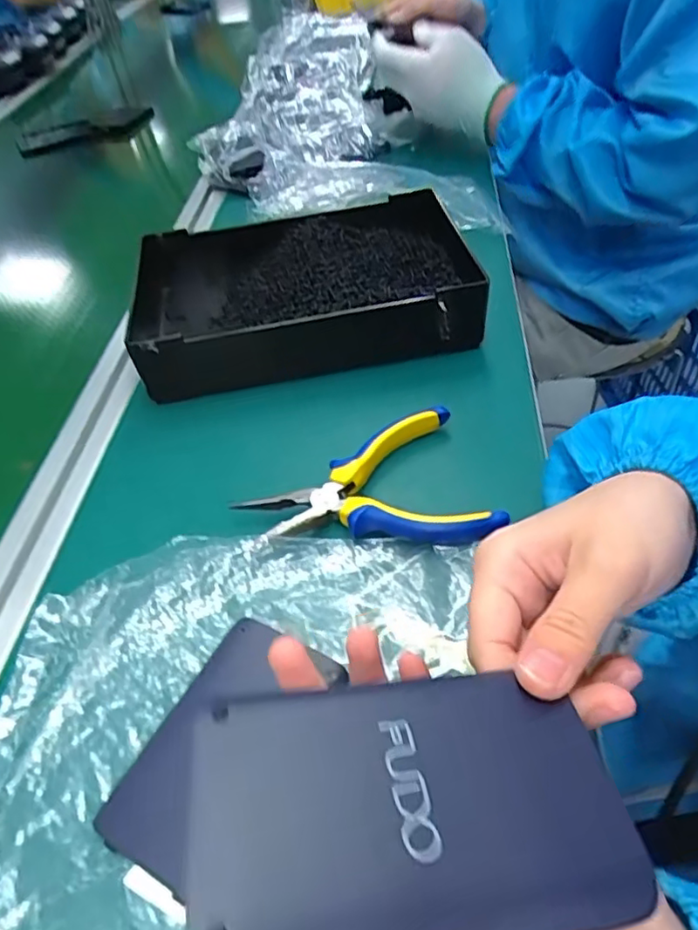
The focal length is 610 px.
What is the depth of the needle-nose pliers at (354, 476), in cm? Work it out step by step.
Edges: (245, 509), (443, 408)
True size parallel to the image plane ≈ 13.2 cm
Size in the image = √((443 - 245)² + (509 - 408)²) = 222 px
Distance = focal length · true size / size in the image = 610 · 13.2 / 222 = 36.3 cm
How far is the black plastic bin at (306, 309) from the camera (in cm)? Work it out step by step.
Edges: (125, 333), (485, 272)
True size parallel to the image plane ≈ 29.5 cm
Size in the image = √((485 - 125)² + (333 - 272)²) = 365 px
Distance = focal length · true size / size in the image = 610 · 29.5 / 365 = 49.3 cm
